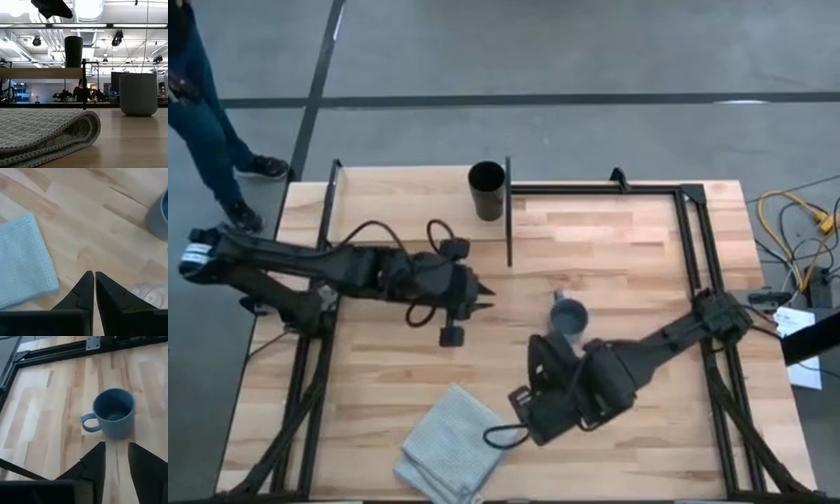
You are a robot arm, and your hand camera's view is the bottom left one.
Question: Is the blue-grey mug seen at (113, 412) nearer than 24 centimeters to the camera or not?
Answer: No

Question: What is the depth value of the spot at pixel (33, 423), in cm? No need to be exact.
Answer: About 46 centimeters from the camera.

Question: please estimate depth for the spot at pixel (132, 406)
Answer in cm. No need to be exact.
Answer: 31 centimeters or so.

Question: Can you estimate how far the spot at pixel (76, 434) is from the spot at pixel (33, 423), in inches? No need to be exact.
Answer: Looks like 6 inches.

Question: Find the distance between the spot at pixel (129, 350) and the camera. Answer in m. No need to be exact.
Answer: The depth is 0.52 meters.

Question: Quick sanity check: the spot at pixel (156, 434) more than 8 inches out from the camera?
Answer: Yes

